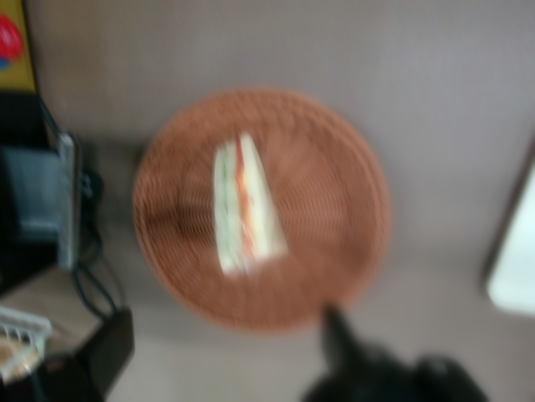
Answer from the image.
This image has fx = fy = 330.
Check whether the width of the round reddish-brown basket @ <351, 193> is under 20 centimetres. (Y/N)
N
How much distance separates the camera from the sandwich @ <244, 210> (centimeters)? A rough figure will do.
~32 centimetres
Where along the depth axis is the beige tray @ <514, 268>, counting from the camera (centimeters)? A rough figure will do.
~40 centimetres
